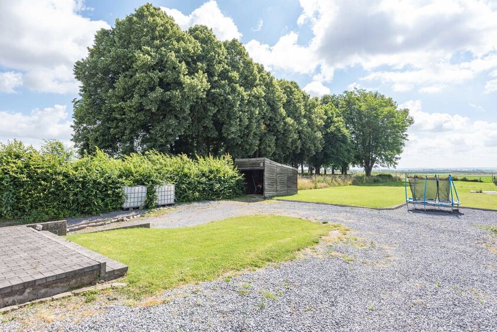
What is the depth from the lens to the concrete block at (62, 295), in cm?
392.3
